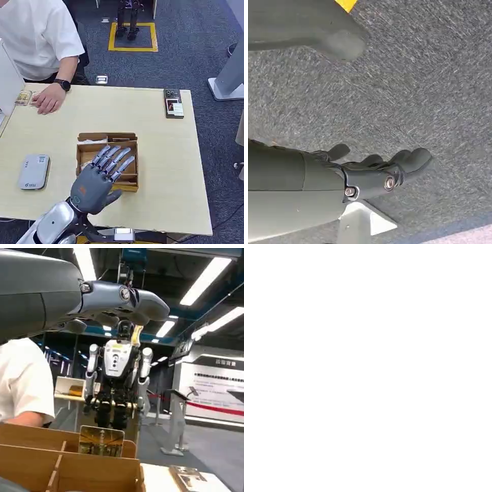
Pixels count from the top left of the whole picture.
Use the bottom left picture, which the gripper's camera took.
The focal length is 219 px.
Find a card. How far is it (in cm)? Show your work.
Position in the image: (101, 441)
Edges: (79, 438), (123, 444)
Span in the image = √((123 - 79)² + (444 - 438)²) = 44 px
Real span ≈ 5.3 cm
Distance from the camera = focal length · real span / span in the image = 219 · 5.3 / 44 = 26.4 cm
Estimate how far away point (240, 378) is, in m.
4.262
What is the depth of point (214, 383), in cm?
437.7
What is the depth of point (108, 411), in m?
2.025
